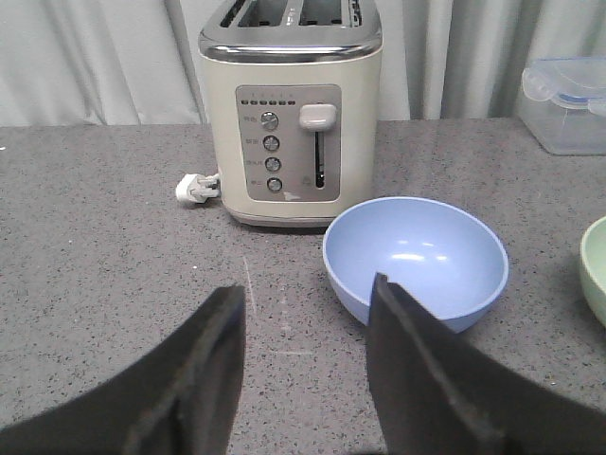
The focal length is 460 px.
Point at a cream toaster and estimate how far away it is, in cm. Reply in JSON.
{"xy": [291, 66], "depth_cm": 34.4}
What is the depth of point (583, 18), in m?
0.58
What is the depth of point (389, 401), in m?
0.10
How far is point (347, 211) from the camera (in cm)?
38.0
